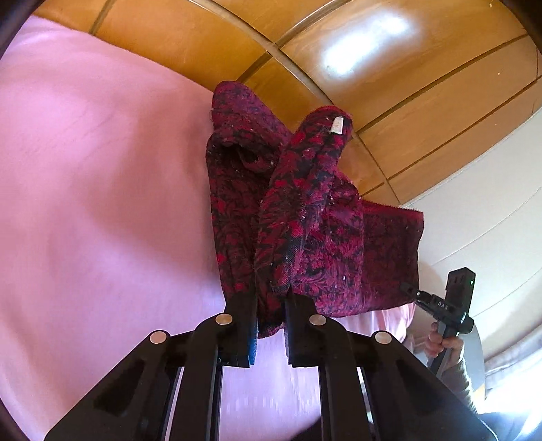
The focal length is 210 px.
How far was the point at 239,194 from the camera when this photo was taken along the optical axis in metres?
0.21

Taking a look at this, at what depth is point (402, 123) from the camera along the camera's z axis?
57.1 cm

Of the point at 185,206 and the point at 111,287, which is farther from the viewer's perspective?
the point at 185,206

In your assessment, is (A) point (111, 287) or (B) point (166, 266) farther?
(B) point (166, 266)

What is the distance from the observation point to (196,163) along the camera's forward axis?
0.734ft

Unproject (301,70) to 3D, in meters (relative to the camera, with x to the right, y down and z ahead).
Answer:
(0.075, -0.369, 0.423)

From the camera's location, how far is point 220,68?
0.38 metres

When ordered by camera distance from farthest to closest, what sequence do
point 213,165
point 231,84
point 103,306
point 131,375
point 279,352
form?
point 231,84
point 213,165
point 279,352
point 103,306
point 131,375

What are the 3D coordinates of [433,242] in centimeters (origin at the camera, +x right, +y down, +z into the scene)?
(91.0, 12.1, 92.8)

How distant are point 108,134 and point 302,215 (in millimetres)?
192

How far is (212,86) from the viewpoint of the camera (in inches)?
16.43

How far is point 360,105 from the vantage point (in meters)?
0.52

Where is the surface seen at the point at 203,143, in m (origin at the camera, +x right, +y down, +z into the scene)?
(-0.087, -0.100, 0.251)

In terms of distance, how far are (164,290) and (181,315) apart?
0.02 metres

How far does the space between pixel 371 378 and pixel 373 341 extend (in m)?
0.01

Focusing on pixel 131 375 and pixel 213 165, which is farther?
pixel 213 165

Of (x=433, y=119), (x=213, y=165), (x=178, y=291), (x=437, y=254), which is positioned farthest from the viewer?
(x=437, y=254)

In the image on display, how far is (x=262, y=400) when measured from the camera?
13.3cm

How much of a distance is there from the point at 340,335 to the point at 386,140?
766 mm

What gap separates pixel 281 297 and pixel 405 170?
37.10 inches

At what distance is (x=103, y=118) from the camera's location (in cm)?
14.5

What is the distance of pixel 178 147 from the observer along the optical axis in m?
0.21

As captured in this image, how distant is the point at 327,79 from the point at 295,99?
10.3cm
